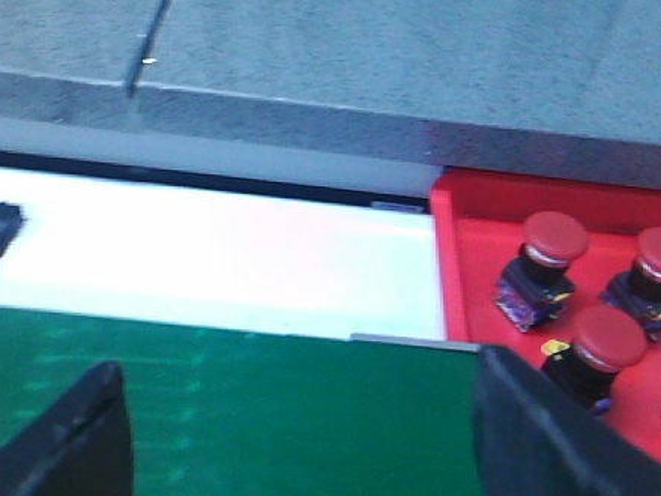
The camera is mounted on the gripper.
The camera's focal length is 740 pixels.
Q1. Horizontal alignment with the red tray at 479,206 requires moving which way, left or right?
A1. Right

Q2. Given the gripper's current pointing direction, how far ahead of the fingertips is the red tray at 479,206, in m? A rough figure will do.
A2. 0.41 m

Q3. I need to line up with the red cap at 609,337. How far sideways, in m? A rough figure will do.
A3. Right by 0.16 m

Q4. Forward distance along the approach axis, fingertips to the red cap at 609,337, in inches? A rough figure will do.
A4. 9 in

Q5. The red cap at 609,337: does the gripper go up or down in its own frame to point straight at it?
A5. Down

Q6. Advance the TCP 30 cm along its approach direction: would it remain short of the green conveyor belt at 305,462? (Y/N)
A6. N

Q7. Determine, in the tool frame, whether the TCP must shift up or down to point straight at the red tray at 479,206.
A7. Down

